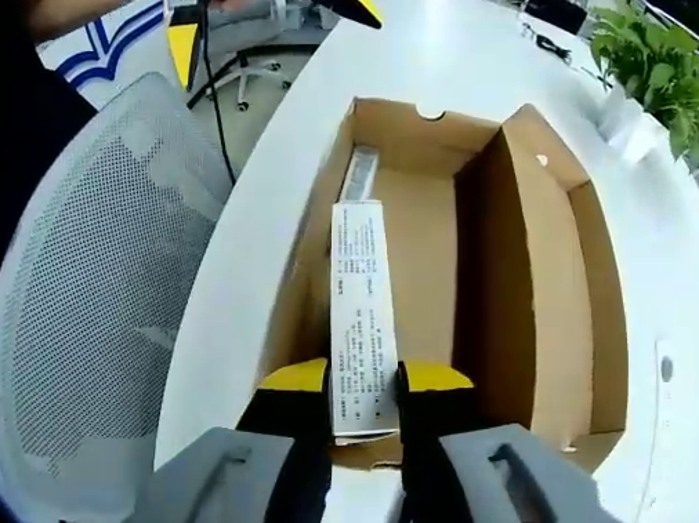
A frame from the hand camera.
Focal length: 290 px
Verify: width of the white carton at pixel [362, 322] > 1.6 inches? No
